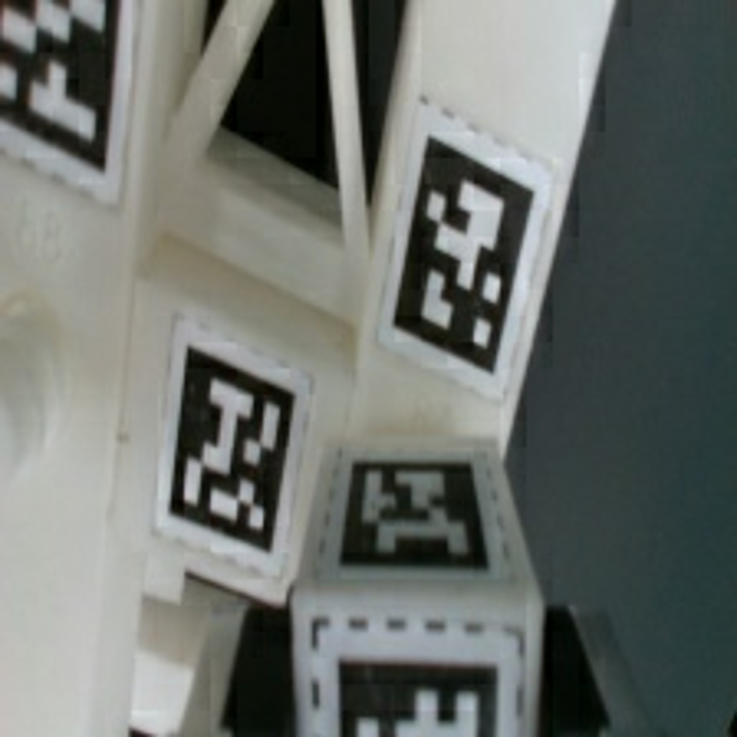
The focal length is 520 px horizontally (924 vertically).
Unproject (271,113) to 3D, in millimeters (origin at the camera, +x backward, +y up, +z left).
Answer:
(-179, 48, 35)

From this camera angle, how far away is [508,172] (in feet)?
0.31

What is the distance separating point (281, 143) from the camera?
0.593ft

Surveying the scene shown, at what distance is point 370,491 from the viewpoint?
0.08 meters

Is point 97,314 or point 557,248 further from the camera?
point 557,248

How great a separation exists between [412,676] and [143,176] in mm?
67

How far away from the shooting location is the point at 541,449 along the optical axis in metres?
0.21

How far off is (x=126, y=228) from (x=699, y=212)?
0.643 feet

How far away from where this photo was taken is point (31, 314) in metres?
0.09

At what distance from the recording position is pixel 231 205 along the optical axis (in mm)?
103

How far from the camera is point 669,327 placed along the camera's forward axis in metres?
0.20

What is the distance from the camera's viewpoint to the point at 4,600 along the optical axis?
10.5 cm

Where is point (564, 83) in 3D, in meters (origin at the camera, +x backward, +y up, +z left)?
(-0.092, 0.028, -0.034)

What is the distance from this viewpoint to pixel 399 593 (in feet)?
0.22

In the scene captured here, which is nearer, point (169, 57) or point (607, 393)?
point (169, 57)

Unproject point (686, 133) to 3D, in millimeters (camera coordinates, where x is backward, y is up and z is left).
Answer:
(-190, 47, -113)

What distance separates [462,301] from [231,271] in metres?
0.05

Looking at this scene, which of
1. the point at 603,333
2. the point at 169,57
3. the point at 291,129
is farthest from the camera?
the point at 603,333

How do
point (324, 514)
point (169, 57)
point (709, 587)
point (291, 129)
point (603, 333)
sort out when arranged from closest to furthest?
point (324, 514), point (169, 57), point (291, 129), point (603, 333), point (709, 587)

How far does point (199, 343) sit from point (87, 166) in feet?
0.08

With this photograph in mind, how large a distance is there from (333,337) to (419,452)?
0.02 meters

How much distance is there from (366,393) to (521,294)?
0.03m

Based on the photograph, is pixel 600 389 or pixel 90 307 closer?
pixel 90 307
